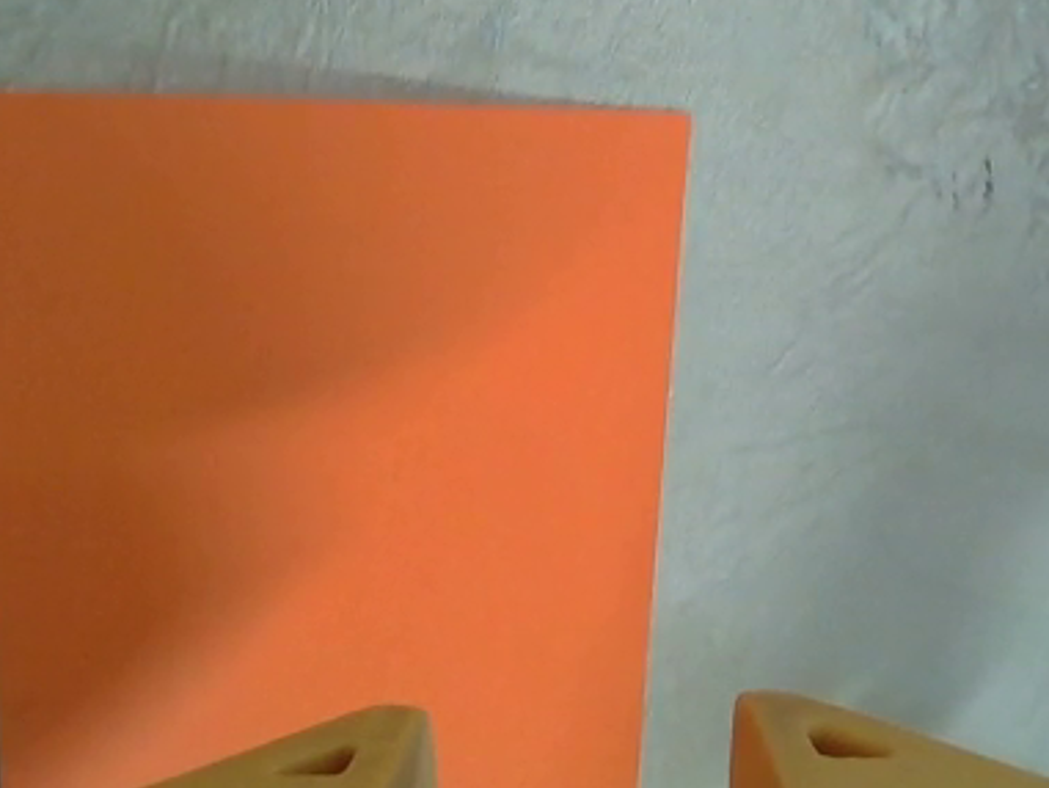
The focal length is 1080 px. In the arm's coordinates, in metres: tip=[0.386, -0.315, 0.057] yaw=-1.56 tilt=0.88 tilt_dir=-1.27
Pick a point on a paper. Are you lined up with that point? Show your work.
Paper: pixel (315, 442)
Where the gripper would land if lowered straight down: (310, 609)
Error right in the image ≈ 0.001 m
Error up in the image ≈ 0.019 m
Image right, in the arm's axes = (cos(yaw), sin(yaw)) = (cos(-1.56), sin(-1.56)) = (0.011, -1.000)
Image up, in the arm's axes = (-sin(yaw), cos(yaw)) = (1.000, 0.011)
Move = error right × image right + error up × image up = 0.001 × (0.011, -1.000) + 0.019 × (1.000, 0.011) = (0.019, -0.001) m
Goal = tip + move = (0.386, -0.315) + (0.019, -0.001) = (0.405, -0.316) m
Distance to move = √(0.019² + (-0.001)²) = 0.019 m
Lined up (within 0.02 m)? 0.019 < 0.02, so yes
